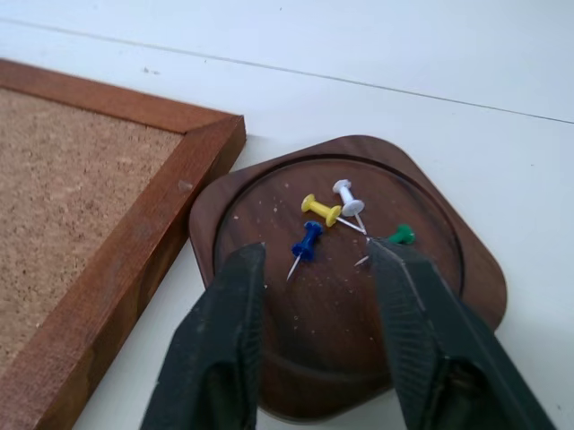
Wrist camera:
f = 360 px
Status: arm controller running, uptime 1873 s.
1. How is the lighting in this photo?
Bright and fairly even.
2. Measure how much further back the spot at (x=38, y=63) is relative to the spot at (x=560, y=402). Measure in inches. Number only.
3.9
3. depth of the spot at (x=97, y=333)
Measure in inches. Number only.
3.9
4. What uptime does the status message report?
The reported uptime is 1873 s.
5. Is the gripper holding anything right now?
No, there is nothing held between its open fingers.
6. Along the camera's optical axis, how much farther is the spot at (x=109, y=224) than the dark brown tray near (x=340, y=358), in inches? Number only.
1.0
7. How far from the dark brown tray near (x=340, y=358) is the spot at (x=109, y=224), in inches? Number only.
3.5
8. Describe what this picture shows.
Two dark gripper fingers reach over a dark brown wooden tray holding yellow, white, blue and green pushpins, with a wood-framed cork board beside it on a white surface.
